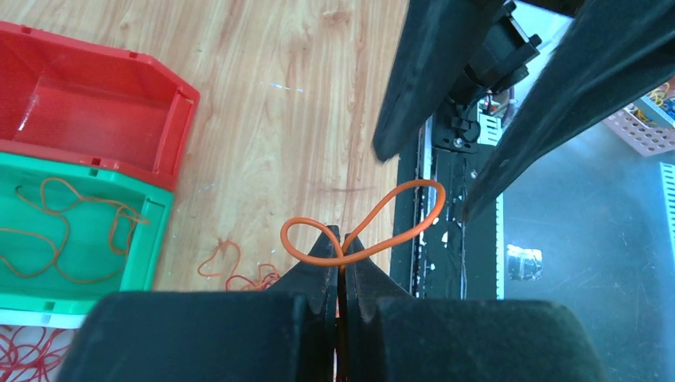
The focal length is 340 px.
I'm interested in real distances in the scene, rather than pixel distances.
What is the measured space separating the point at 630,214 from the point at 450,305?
70.1 cm

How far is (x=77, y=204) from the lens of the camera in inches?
13.91

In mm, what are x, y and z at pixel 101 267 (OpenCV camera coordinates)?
(-246, 75, 346)

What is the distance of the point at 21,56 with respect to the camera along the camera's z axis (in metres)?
0.34

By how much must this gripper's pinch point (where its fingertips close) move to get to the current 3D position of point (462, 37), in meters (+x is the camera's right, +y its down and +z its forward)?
(0.036, -0.065, -0.047)

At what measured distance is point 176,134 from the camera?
361 millimetres

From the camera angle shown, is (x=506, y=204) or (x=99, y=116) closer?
(x=99, y=116)

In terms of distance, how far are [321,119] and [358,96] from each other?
2.65 inches

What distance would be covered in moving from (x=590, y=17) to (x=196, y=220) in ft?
1.28

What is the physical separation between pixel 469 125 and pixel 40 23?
553 mm

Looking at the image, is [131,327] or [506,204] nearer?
[131,327]

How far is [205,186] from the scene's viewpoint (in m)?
0.40

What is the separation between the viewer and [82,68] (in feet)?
1.14

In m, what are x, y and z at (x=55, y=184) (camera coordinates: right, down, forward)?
(-0.283, -0.010, 0.333)

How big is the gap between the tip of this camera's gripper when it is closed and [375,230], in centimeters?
29.4

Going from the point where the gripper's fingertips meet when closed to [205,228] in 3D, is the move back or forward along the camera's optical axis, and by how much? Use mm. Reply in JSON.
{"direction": "forward", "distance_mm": 236}

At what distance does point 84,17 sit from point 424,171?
18.23 inches

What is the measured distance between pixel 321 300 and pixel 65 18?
0.51 meters

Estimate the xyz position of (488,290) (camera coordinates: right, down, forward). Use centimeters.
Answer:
(19.4, 12.9, 45.8)

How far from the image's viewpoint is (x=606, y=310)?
0.50 meters

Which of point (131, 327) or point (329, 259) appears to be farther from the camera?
point (329, 259)

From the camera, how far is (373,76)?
49.4 centimetres

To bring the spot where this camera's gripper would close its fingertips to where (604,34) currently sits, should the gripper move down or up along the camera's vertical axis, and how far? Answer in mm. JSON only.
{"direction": "up", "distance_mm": 48}

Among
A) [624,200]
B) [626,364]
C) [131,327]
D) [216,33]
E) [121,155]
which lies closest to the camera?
[131,327]

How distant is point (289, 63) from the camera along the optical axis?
0.46 meters

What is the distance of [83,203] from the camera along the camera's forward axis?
0.35m

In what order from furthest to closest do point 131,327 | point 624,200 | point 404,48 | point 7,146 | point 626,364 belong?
point 624,200 > point 626,364 > point 7,146 > point 404,48 > point 131,327
